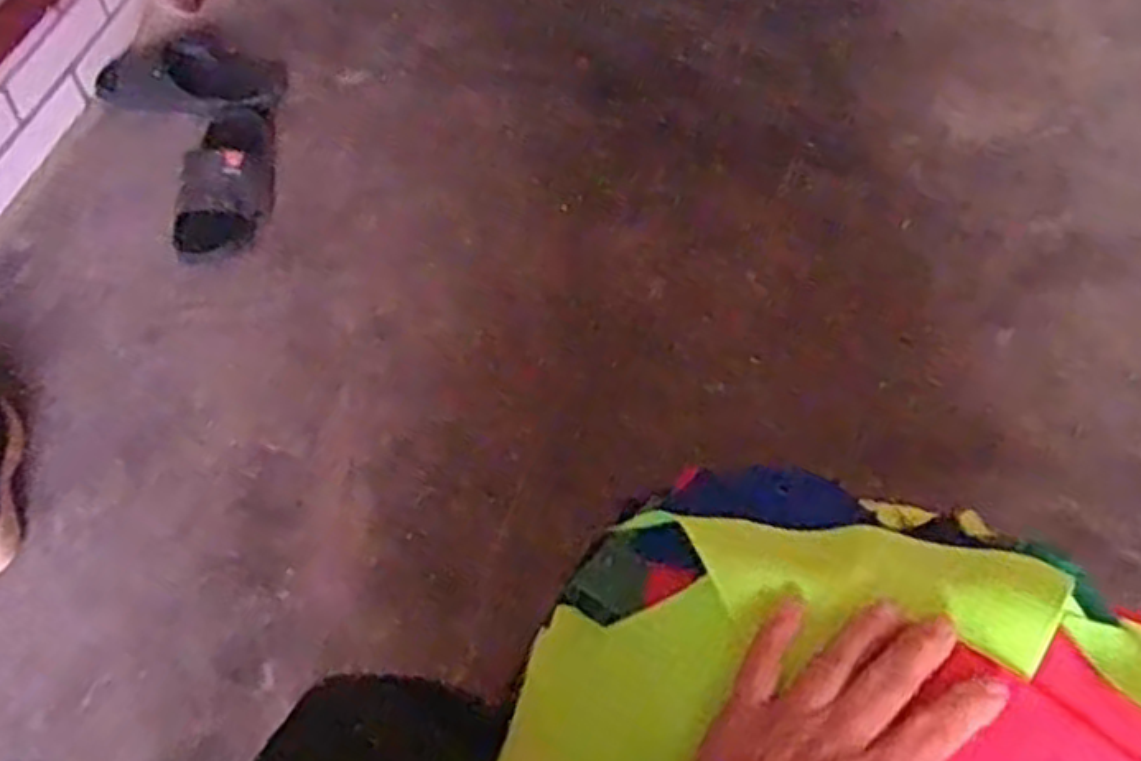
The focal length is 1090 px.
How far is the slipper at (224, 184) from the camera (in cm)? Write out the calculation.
Opposite edges: (237, 107), (217, 256)
Actual span parallel to the image plane ≈ 19.3 cm
Span in pixels = √((237 - 217)² + (256 - 107)²) = 150 px
Distance = focal length × actual span / span in pixels = 1090 × 19.3 / 150 = 140.2 cm
